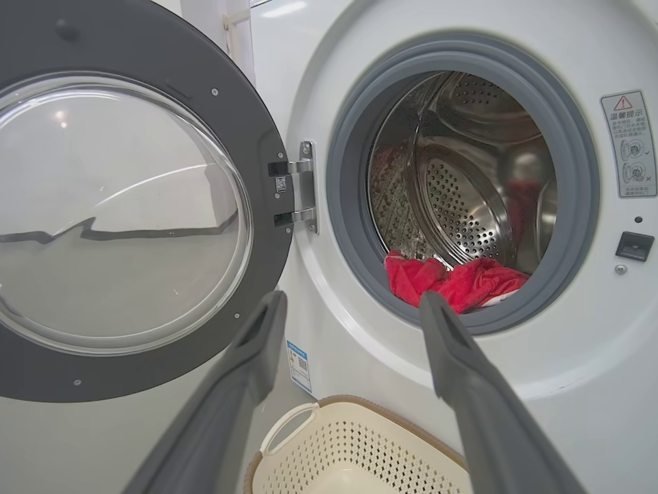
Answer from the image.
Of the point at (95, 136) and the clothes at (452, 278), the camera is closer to the point at (95, 136).
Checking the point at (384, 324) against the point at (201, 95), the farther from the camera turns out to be the point at (384, 324).
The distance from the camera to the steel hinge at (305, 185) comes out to 52.3 cm.
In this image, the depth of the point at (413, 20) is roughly 34.8 cm.
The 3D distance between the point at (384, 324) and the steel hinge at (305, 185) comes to 24.1 cm.
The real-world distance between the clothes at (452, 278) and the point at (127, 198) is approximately 41.1 cm.
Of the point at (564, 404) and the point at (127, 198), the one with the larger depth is the point at (127, 198).
